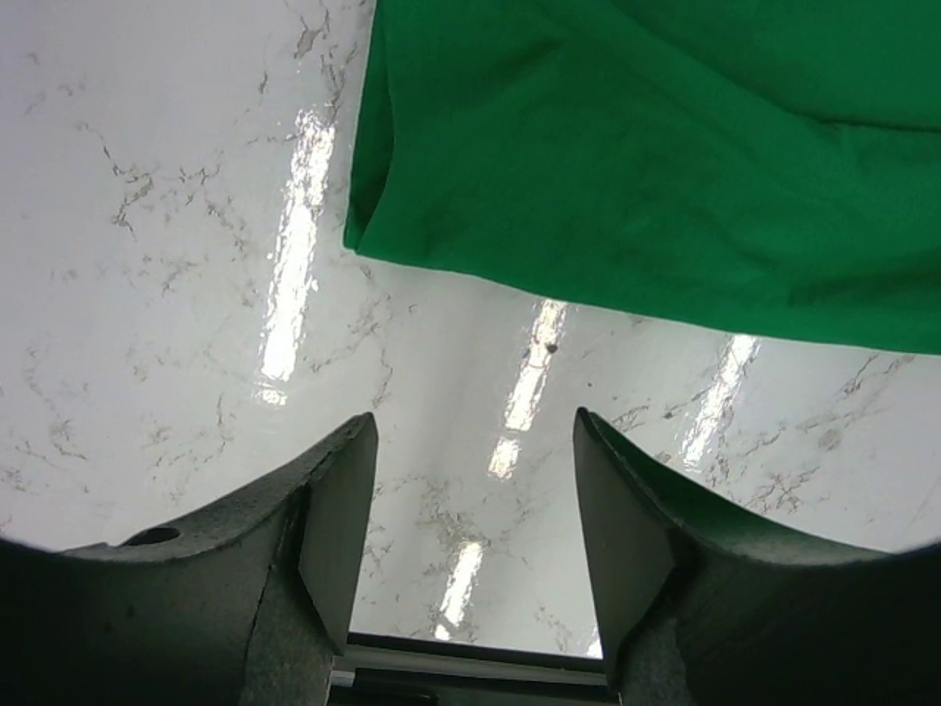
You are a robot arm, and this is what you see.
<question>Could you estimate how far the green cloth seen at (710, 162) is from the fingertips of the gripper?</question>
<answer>16.1cm</answer>
